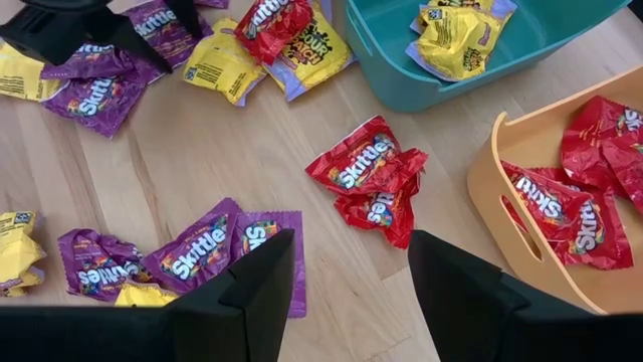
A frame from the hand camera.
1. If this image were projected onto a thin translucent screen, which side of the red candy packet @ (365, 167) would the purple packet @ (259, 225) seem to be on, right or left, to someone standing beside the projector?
left
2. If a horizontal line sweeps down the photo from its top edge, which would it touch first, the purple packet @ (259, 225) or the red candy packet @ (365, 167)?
the red candy packet
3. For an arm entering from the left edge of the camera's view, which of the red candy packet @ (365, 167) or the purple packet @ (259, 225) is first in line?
the purple packet
